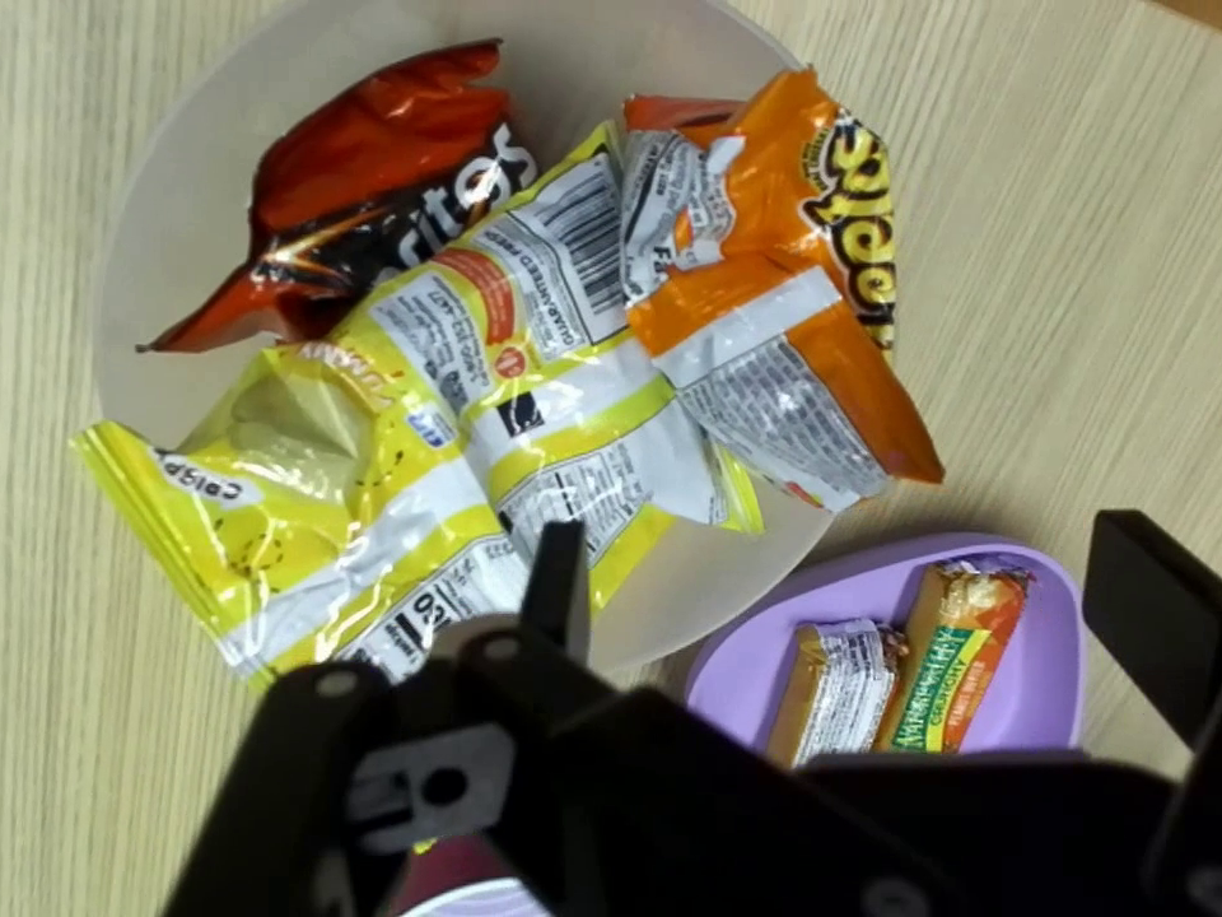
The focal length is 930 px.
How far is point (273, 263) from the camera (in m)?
0.209
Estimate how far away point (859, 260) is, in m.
0.210
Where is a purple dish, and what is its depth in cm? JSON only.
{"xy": [856, 587], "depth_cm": 40.3}
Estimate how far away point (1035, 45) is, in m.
0.315
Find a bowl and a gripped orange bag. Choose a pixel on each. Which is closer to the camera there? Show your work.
Bowl: at (589, 52), depth ≈ 26.3 cm
Gripped orange bag: at (760, 271), depth ≈ 20.2 cm
Compare the depths: 20.2 < 26.3
Answer: gripped orange bag
